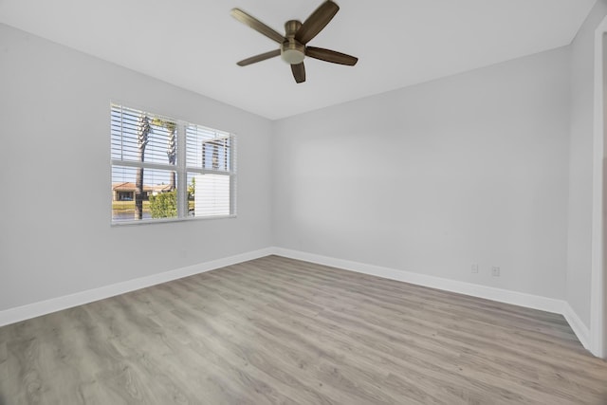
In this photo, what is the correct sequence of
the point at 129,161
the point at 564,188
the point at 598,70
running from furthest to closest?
the point at 129,161, the point at 564,188, the point at 598,70

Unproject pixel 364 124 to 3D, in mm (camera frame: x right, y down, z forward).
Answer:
(993, -1263, 3885)

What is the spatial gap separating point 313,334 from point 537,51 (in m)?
3.79

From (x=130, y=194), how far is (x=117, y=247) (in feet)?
2.19

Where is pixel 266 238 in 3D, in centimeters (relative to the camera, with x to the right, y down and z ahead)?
(-77, 76, 502)

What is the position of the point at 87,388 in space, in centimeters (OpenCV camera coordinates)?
(-136, 117, 151)

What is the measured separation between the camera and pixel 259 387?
1.52 metres

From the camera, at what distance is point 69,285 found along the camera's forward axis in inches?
103

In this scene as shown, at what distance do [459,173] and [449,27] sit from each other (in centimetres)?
165

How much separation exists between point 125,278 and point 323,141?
11.8ft

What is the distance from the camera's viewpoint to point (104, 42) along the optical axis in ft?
8.25

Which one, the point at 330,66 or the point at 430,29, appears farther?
the point at 330,66

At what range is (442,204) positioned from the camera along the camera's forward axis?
322 cm

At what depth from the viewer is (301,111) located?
180 inches

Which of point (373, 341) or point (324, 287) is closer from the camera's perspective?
point (373, 341)

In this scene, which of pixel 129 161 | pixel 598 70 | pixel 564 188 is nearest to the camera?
pixel 598 70

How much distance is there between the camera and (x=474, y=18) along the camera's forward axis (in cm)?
214

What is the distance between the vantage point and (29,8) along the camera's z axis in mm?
2045

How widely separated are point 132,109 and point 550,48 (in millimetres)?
4907

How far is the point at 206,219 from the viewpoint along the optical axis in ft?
12.9

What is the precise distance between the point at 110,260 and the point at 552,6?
507cm

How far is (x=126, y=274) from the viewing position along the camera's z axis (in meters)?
3.03

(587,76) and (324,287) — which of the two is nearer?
(587,76)
